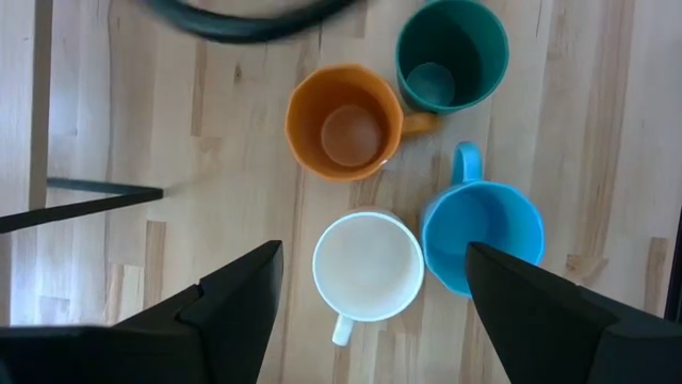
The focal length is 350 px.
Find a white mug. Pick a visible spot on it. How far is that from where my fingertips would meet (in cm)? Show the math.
Where the fingertips would meet: pixel (376, 255), depth ≈ 11.0 cm
White mug: pixel (368, 267), depth ≈ 30.7 cm
Forward = object depth - fingertip depth = 30.7 - 11.0 = 19.7 cm
Right of the fingertips ≈ 1.1 cm
Down from the fingertips ≈ 4.5 cm
Total distance = sqrt(forward^2 + right^2 + down^2) = sqrt(19.7^2 + 1.1^2 + 4.5^2) = 20.2 cm
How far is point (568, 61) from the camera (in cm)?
32.9
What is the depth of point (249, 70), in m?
0.356
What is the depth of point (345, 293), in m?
0.281
